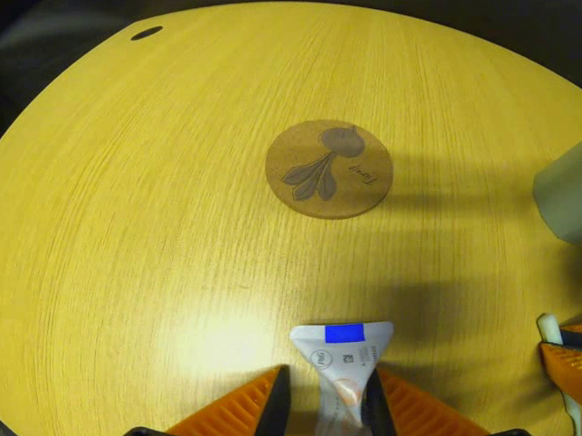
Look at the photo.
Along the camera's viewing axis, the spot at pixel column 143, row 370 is 13.0 cm out.
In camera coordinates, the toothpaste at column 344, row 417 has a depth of 10.0 cm.
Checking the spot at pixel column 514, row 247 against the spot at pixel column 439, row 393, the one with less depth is the spot at pixel column 439, row 393.
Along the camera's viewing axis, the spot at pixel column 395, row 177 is 18.2 cm out.
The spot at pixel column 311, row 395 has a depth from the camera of 12.4 cm.
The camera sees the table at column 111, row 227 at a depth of 16.7 cm.
